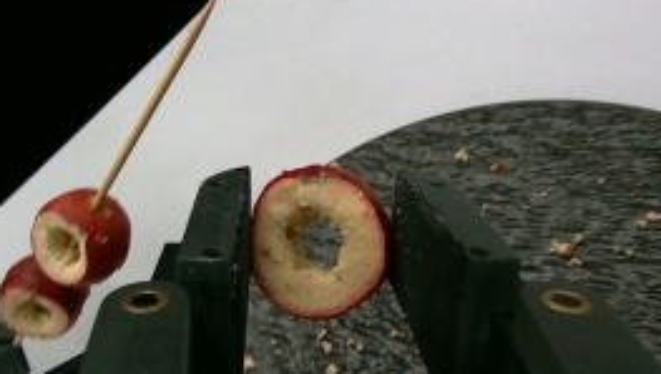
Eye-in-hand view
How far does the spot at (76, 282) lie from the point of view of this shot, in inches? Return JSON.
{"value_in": 6.6}
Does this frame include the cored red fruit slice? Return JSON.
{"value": true}
